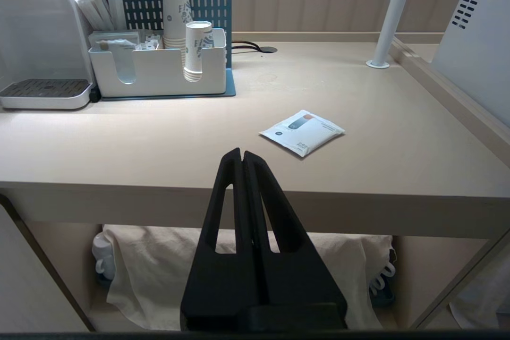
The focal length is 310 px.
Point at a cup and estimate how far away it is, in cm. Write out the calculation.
Position in the image: (199, 29)
Opposite edges: (186, 46), (213, 47)
Size in the image = sqrt((213 - 186)^2 + (47 - 46)^2) = 27 px
Actual size: about 5.6 cm
Depth = focal length * actual size / size in the image = 310 * 5.6 / 27 = 64.3 cm
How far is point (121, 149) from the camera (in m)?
0.526
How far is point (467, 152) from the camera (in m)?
0.497
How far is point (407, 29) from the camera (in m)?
0.921
